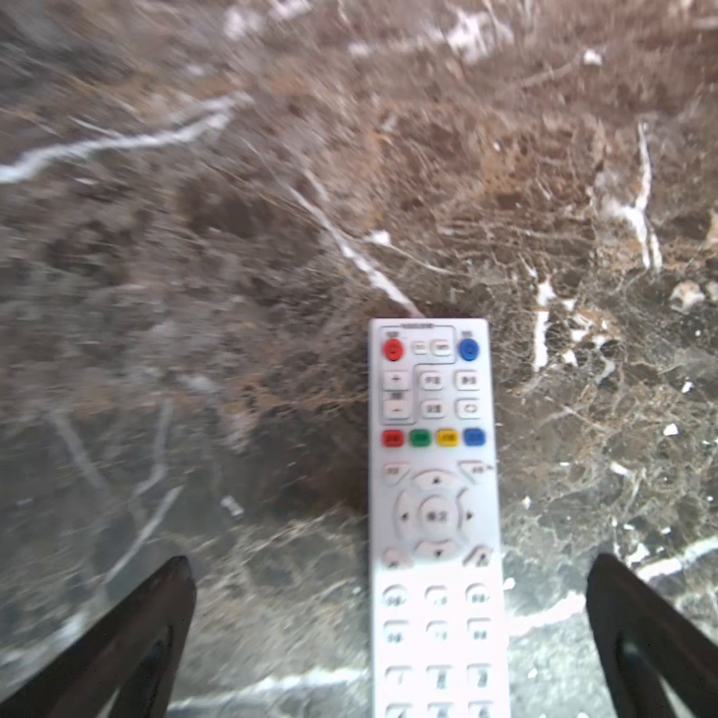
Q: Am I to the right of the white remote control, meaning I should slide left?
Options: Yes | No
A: No
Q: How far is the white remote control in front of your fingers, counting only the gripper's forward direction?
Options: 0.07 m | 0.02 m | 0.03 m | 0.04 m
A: 0.04 m
